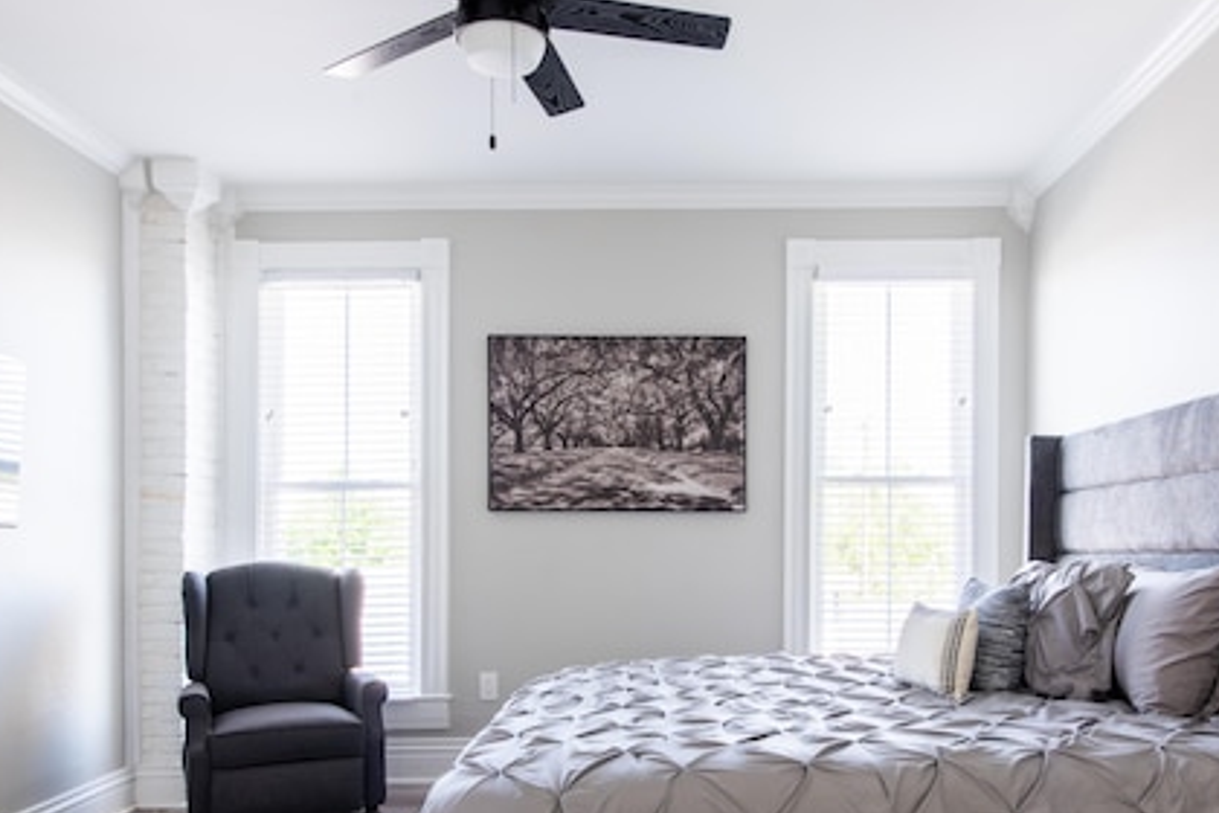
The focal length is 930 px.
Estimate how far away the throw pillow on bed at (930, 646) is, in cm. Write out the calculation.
Endpoints: (936, 607), (936, 695)
True size ≈ 26.6 cm
Size in the image = 695 − 607 = 88 px
Distance = focal length × true size / size in the image = 930 × 26.6 / 88 = 281.1 cm
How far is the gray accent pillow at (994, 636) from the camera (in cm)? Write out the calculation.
Endpoints: (996, 586), (996, 692)
True size ≈ 32.1 cm
Size in the image = 692 − 586 = 106 px
Distance = focal length × true size / size in the image = 930 × 32.1 / 106 = 281.6 cm
